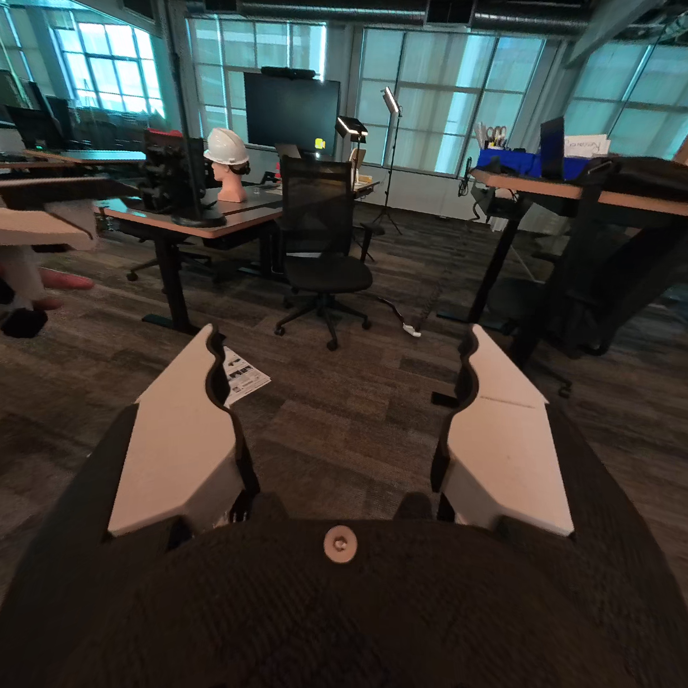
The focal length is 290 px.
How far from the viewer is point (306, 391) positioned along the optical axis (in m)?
1.519

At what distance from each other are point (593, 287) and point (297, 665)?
173.8 centimetres

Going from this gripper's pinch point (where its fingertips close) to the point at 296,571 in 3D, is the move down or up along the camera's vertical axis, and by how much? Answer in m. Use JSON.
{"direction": "down", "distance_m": 0.050}

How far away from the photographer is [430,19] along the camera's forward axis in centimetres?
417.7

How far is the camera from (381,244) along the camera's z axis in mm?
3987

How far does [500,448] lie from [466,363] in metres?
0.036

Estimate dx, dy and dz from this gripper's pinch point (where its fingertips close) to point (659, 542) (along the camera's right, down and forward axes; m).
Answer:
(1.178, 0.756, 0.926)

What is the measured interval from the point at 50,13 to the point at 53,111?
1.776 m

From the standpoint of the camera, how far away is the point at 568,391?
168.4 cm

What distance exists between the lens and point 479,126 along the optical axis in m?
1.621

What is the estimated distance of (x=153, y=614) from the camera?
43 millimetres

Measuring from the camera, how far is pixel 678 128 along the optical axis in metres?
4.538

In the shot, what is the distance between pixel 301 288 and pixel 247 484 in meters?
0.986

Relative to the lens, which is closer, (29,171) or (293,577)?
(293,577)

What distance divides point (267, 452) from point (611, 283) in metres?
1.605

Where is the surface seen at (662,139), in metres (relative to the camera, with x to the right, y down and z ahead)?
(5.108, -3.270, 4.626)

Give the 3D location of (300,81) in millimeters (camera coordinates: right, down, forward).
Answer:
(-682, -4117, 4522)

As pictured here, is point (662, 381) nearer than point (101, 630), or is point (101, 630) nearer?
point (101, 630)

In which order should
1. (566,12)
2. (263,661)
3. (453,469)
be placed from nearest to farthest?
(263,661) → (453,469) → (566,12)

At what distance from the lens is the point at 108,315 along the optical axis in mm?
1888

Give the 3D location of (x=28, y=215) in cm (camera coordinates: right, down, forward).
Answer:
(-18.3, -7.5, 16.8)

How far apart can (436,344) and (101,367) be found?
1.993 m

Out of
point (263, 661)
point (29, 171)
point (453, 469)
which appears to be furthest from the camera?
point (29, 171)

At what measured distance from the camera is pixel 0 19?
4491 mm

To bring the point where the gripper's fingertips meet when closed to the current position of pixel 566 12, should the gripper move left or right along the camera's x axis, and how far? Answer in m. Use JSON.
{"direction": "right", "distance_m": 2.971}

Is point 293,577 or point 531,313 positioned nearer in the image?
point 293,577

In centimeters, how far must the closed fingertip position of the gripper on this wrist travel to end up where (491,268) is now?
224.3
